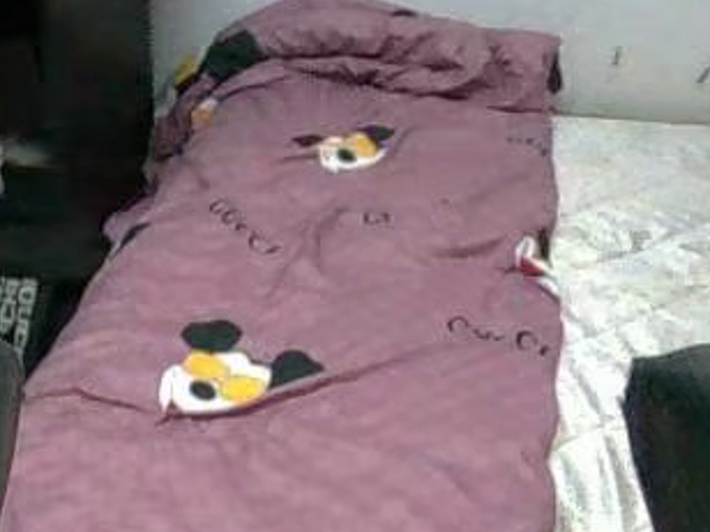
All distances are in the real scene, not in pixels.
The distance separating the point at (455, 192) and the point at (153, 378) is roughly 44 centimeters.
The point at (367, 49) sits 129 centimeters from the camera.
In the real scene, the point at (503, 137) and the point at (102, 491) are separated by 74 centimeters, point to point.
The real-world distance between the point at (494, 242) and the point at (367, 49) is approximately 45 centimeters.
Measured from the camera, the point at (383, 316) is 84 centimeters away.
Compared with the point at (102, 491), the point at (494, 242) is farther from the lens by 33 centimeters.
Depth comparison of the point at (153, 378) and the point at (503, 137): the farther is the point at (503, 137).
